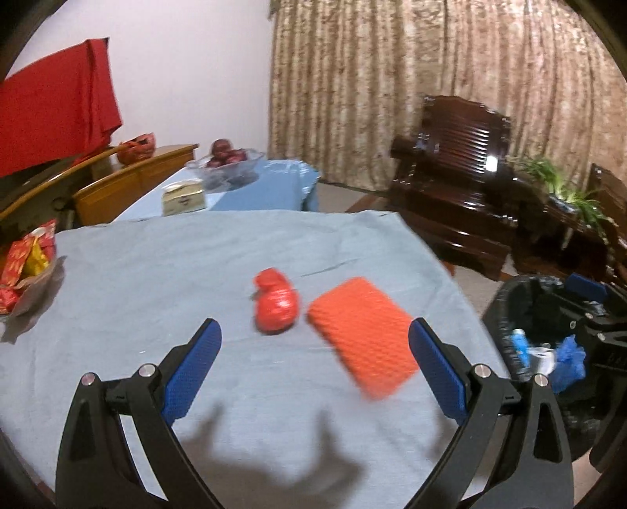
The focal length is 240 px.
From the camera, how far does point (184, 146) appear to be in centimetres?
119.2

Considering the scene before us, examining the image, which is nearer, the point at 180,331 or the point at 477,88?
the point at 180,331

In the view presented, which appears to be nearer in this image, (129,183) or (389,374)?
(389,374)

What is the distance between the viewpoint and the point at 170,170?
113.6cm

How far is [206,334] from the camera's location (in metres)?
0.096

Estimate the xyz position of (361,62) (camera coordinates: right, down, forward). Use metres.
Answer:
(0.393, -1.695, 1.553)

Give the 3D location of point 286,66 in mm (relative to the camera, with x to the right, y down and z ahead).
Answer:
(-290, -1912, 1840)

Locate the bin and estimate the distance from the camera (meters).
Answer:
(521, 298), 0.308 meters

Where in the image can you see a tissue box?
(183, 196)

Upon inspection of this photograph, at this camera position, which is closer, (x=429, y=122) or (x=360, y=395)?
(x=360, y=395)

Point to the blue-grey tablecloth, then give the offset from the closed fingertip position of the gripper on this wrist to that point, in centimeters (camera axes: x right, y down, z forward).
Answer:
(156, 290), offset (-25.1, 1.7, 18.8)

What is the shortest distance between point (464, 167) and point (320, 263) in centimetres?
160.1

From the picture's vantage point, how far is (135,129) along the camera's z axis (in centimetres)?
107.0

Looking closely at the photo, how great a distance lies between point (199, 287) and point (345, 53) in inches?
89.10

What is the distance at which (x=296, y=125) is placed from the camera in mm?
2149

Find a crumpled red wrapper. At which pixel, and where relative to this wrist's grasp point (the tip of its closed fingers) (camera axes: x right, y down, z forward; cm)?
(274, 306), offset (-4.5, 2.0, 13.2)

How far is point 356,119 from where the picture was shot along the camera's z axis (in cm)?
187.2

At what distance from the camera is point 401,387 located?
0.695 feet

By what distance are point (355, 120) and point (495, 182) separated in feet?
4.249

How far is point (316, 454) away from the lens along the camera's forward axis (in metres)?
0.159

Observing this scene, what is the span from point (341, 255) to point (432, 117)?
1.625 metres

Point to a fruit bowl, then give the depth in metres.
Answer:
[227,161], 0.674 metres
